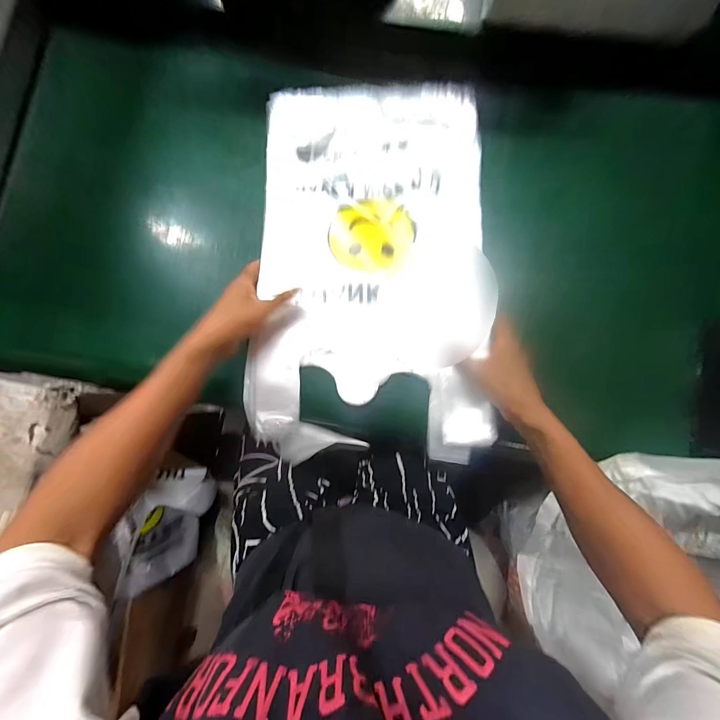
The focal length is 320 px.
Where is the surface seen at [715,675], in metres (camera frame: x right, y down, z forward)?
(0.243, 0.215, 0.219)

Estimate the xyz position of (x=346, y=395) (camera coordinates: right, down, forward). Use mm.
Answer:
(-17, 46, 422)

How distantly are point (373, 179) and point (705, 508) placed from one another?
0.563 metres

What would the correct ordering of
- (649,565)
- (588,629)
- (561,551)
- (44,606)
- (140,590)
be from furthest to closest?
(140,590)
(561,551)
(588,629)
(649,565)
(44,606)

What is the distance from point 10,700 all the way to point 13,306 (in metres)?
0.570

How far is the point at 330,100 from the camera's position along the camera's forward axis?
44.4 centimetres

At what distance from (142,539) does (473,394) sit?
772 millimetres

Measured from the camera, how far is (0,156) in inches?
18.43

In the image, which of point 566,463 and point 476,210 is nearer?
point 566,463

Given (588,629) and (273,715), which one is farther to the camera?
(588,629)

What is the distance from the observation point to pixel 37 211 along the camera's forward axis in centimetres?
50.9

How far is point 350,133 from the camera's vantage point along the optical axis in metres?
0.451

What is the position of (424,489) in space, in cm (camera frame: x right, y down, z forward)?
(9.9, 19.6, 48.8)

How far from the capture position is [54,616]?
0.204 meters

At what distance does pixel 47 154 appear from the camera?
0.500m

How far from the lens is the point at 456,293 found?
41.2 centimetres

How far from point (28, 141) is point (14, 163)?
0.038 meters

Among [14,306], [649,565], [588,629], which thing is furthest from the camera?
[14,306]

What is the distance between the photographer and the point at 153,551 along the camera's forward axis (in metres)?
0.731

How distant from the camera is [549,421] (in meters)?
0.333

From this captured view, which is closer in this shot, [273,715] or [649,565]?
[273,715]

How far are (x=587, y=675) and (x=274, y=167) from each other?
2.485ft

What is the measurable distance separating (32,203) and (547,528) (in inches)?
35.99
